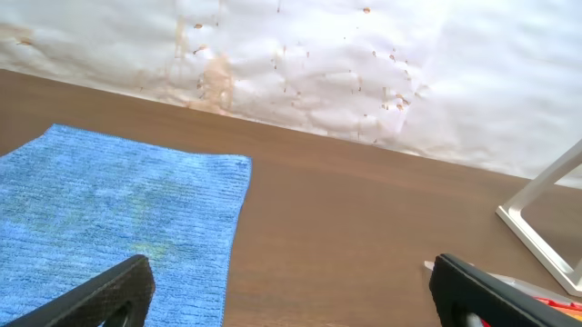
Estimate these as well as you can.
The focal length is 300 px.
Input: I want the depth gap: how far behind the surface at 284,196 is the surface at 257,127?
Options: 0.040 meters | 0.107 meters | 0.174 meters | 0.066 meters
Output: 0.174 meters
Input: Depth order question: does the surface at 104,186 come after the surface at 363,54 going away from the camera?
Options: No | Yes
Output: No
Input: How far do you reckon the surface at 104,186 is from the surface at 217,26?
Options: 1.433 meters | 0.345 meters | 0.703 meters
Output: 0.345 meters
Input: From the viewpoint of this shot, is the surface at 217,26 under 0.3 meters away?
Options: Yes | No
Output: No
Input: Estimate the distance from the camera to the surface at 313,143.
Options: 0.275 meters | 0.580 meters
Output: 0.580 meters
